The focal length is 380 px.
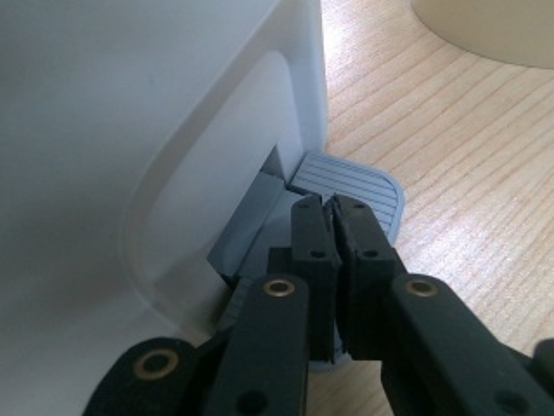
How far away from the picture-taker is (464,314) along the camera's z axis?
0.060 m

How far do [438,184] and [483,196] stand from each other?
0.61 inches

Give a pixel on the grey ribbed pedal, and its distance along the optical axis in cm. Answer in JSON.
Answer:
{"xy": [350, 184], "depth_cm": 11.3}

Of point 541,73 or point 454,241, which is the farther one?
point 541,73

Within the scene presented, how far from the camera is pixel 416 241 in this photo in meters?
0.125

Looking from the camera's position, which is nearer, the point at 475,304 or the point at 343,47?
the point at 475,304

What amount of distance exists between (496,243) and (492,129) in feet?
0.162

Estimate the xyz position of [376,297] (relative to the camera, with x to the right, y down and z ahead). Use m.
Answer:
(0.020, 0.018, 0.075)

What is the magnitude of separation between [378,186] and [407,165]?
0.107 feet

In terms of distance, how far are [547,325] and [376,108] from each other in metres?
0.099

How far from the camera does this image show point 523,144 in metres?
0.136

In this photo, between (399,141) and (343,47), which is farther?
(343,47)

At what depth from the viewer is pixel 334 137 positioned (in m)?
0.153

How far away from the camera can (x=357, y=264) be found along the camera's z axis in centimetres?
7.4

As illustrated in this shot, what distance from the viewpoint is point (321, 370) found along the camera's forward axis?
111 millimetres

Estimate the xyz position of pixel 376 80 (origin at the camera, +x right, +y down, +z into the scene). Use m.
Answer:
(0.045, -0.057, 0.166)

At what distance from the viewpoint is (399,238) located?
12.6cm

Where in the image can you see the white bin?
(97, 146)

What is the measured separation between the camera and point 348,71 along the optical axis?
172 mm
